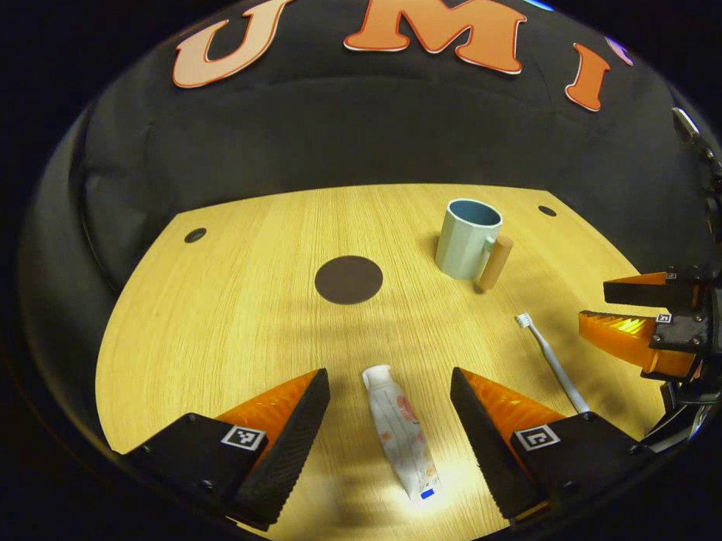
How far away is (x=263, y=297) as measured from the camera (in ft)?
0.958

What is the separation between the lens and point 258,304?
283mm

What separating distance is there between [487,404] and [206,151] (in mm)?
620

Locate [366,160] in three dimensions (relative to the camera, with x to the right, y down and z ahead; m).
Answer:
(0.005, -0.262, 0.471)

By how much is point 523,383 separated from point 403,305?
168 mm

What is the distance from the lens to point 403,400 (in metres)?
0.178

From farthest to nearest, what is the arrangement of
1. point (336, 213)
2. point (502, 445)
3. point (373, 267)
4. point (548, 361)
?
point (336, 213) → point (373, 267) → point (548, 361) → point (502, 445)

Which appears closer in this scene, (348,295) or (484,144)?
(348,295)

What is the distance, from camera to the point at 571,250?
1.098ft

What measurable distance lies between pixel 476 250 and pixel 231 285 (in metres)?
0.318

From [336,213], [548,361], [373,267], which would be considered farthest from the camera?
[336,213]

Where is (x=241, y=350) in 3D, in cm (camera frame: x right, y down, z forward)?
(-13.3, 9.6, 23.5)

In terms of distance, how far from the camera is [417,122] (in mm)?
403

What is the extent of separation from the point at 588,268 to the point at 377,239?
0.383 m

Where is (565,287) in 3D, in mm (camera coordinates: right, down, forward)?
(301, 26, 274)

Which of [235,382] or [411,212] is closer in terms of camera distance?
[235,382]

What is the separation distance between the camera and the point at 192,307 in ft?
0.921

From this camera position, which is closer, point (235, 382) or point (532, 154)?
point (235, 382)

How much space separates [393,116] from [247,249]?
383mm

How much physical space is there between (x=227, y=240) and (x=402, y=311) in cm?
32.7

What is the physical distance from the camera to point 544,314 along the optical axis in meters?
0.244

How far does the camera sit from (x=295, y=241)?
14.84 inches

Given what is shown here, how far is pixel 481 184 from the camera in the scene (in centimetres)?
52.4
